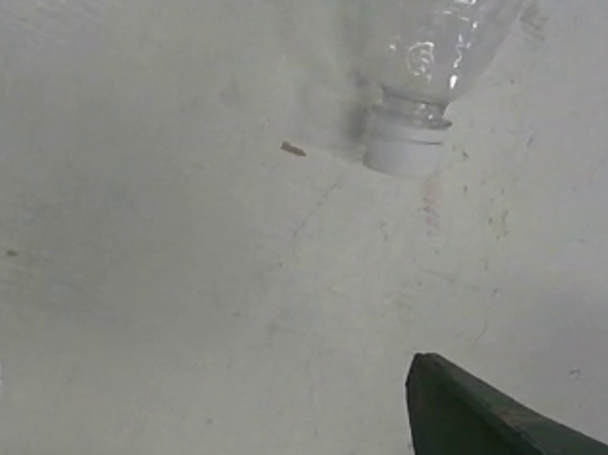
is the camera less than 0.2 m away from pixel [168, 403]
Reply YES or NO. NO
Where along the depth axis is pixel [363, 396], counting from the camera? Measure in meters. 0.388 m
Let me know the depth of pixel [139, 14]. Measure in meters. 0.282 m
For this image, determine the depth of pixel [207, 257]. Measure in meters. 0.324 m
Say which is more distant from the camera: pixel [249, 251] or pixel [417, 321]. pixel [417, 321]
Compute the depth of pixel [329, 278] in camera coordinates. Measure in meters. 0.356 m
